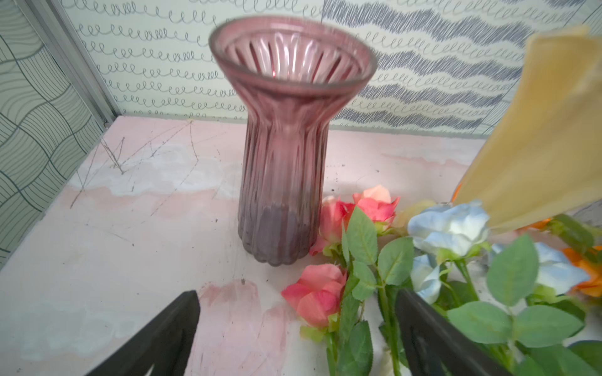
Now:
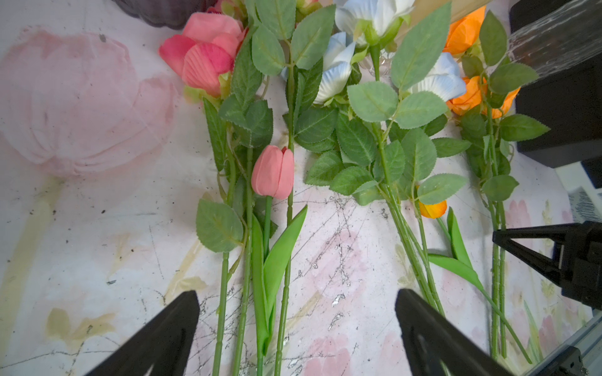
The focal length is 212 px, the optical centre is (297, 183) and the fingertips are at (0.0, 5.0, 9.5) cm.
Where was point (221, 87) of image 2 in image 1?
[330, 324]
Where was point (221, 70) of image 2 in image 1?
[328, 308]
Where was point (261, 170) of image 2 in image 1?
out of view
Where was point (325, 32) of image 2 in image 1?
[407, 255]
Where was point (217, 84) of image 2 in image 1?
[325, 320]
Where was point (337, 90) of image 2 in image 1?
[431, 301]
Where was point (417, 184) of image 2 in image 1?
out of view
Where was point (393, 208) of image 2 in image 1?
out of view
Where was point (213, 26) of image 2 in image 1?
[321, 272]
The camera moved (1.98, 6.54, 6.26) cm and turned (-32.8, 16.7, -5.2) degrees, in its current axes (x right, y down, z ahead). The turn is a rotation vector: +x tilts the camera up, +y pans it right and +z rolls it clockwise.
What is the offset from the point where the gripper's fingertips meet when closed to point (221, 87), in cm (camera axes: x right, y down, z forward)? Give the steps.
Match in image 1: (330, 324)
Lens distortion: small, but non-square pixels can throw off triangulation
Depth ≈ 16.4 cm
Right of the camera ≈ -5.8 cm
Down from the camera ≈ -6.9 cm
Offset = (right, down, depth) − fingertips = (-5.8, -6.9, 16.4) − (0.0, 5.0, 9.5) = (-5.8, -11.9, 6.9) cm
If I closed now, would that point be between the fingertips? no
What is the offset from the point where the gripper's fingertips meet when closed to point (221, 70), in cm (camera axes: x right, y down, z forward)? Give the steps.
Match in image 1: (328, 308)
Lens distortion: small, but non-square pixels can throw off triangulation
Depth ≈ 16.2 cm
Right of the camera ≈ -5.8 cm
Down from the camera ≈ -8.1 cm
Offset = (right, down, depth) − fingertips = (-5.8, -8.1, 16.2) − (0.0, 5.0, 9.5) = (-5.8, -13.1, 6.7) cm
If I closed now, would that point be between the fingertips? no
